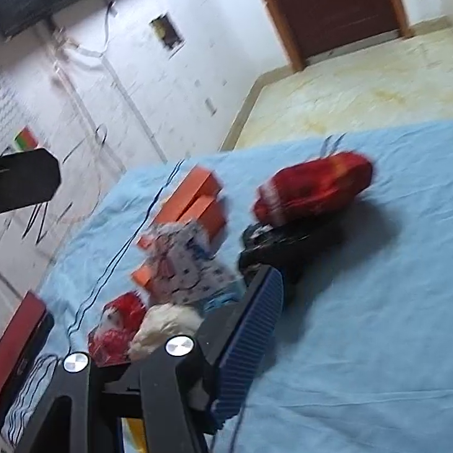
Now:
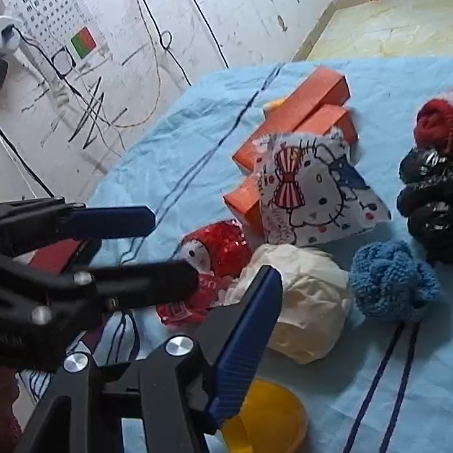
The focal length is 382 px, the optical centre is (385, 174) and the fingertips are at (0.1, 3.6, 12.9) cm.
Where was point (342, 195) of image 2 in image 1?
[198, 266]
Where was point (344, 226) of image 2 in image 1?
[205, 288]
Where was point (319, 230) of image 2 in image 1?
[188, 292]
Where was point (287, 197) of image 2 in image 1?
[164, 271]
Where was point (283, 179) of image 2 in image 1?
[161, 258]
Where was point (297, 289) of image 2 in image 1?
[165, 331]
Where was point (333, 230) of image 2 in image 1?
[197, 291]
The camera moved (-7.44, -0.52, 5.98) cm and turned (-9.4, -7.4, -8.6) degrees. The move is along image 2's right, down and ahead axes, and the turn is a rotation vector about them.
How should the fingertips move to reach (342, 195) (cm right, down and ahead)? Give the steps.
Match in image 1: (198, 266)
Lens distortion: too large to triangulate
Depth ≈ 17.6 cm
Right of the camera = (x − centre x) × depth / focal length = (342 − 385) × 17.6 / 382 = -2.0 cm
Down from the camera = (y − centre y) × depth / focal length = (195 − 174) × 17.6 / 382 = 1.0 cm
From the fingertips = (right, down, depth) − fingertips = (-2.0, 1.0, 17.6) − (0.1, 3.6, 12.9) = (-2.1, -2.6, 4.7) cm
Between the fingers? no
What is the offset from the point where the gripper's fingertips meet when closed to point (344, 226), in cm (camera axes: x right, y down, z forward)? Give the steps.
Match in image 1: (205, 288)
Lens distortion: too large to triangulate
Depth ≈ 18.2 cm
Right of the camera = (x − centre x) × depth / focal length = (344 − 385) × 18.2 / 382 = -2.0 cm
Down from the camera = (y − centre y) × depth / focal length = (226 − 174) × 18.2 / 382 = 2.5 cm
From the fingertips = (right, down, depth) − fingertips = (-2.0, 2.5, 18.2) − (0.1, 3.6, 12.9) = (-2.1, -1.1, 5.3) cm
Between the fingers? no
